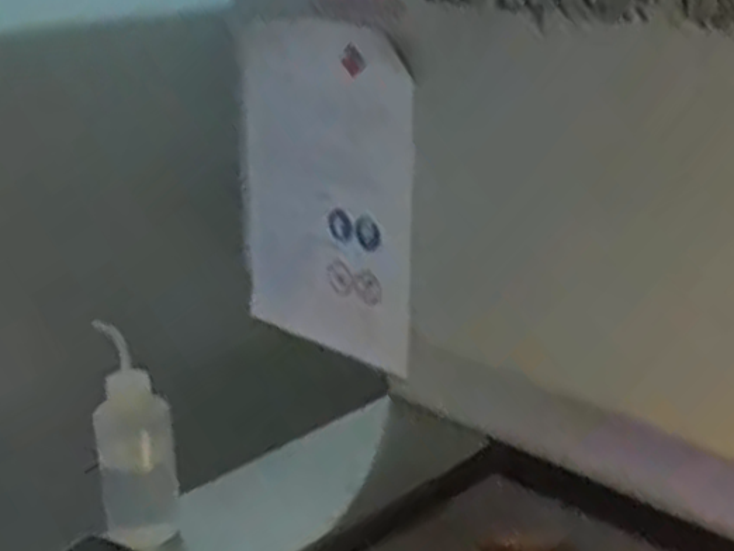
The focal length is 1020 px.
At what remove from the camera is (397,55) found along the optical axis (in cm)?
85.8

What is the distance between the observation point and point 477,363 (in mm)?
920

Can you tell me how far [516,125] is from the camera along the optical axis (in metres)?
0.766

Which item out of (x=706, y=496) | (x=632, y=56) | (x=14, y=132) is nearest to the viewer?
(x=632, y=56)

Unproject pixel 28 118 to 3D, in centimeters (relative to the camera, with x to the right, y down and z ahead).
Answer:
(-33.4, -15.5, 99.0)

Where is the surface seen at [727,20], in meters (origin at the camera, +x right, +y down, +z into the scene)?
(0.215, -0.152, 0.643)

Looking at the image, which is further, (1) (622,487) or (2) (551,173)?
(1) (622,487)

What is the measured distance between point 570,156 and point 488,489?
0.463 meters

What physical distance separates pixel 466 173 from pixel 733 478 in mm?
369

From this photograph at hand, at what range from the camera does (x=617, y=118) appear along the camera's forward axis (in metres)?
0.730

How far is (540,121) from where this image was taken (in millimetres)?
755

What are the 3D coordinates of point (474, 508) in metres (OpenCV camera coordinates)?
(0.114, 0.246, 1.075)

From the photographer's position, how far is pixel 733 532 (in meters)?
0.920

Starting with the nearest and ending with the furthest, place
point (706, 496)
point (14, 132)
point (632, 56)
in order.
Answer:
point (632, 56), point (706, 496), point (14, 132)

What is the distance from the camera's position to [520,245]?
819mm

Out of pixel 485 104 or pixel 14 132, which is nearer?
pixel 485 104

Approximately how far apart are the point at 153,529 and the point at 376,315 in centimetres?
30.7

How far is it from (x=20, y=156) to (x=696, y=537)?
2.721ft

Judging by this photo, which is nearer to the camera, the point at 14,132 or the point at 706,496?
the point at 706,496

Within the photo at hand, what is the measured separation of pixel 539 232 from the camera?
80.4 cm

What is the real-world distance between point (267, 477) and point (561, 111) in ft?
1.787

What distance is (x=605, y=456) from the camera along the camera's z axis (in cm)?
96.2

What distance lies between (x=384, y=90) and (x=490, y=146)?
0.135m
